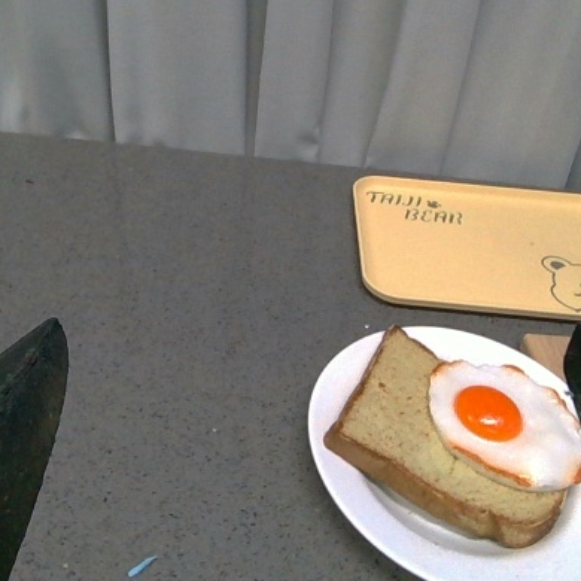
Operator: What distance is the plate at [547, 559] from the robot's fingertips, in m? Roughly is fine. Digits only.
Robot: 0.31
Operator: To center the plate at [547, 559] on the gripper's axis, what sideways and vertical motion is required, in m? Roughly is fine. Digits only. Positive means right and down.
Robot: (0.15, 0.25)
